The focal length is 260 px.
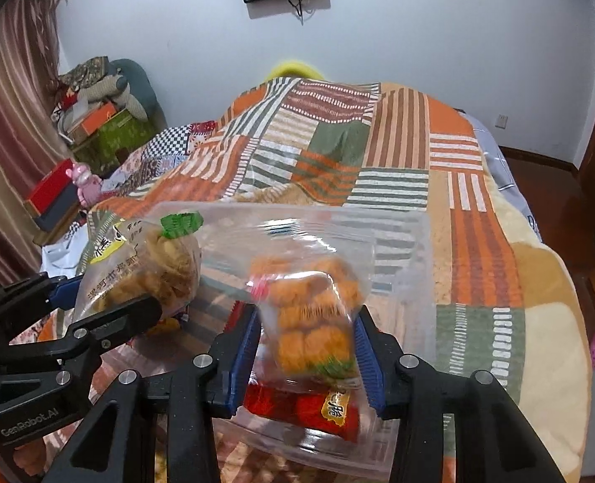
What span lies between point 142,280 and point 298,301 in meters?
0.078

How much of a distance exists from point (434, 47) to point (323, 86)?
98.5 cm

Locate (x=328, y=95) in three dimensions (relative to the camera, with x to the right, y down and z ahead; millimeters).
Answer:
(70, -341, 531)

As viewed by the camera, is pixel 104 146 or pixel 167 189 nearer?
pixel 167 189

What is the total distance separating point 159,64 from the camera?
1158 millimetres

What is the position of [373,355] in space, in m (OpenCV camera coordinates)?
(0.026, 0.040, 0.081)

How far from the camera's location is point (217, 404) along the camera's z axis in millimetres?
61

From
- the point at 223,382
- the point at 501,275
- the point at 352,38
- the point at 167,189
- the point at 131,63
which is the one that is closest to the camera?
the point at 223,382

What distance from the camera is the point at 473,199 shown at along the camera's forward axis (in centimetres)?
31.3

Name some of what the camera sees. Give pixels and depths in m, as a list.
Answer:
- red packet (311, 408): 0.123 m
- patchwork quilt (395, 140): 0.452 m

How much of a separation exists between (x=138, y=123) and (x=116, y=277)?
1.683 metres

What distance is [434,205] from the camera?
1.072 feet

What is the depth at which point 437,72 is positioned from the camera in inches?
40.52

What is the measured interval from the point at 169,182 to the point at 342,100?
414mm

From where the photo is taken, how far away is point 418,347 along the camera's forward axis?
157 mm

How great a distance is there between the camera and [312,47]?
3.519ft

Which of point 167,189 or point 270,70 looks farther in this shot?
point 270,70

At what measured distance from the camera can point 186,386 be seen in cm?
6.2
